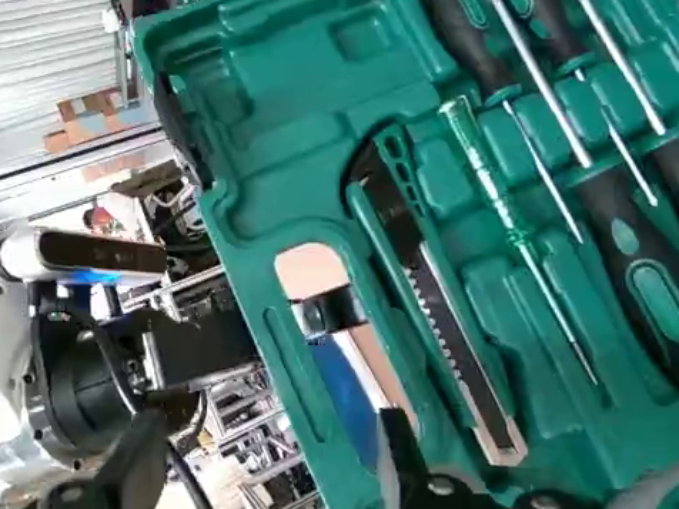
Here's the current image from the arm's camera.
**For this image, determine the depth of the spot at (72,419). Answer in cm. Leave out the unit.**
28.4

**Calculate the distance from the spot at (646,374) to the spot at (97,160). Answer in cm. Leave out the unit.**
113.8

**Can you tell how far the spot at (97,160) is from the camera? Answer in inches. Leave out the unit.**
44.7

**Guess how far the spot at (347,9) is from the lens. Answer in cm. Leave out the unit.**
25.7

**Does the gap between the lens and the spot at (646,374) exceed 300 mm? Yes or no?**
no

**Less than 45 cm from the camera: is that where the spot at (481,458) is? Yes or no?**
yes

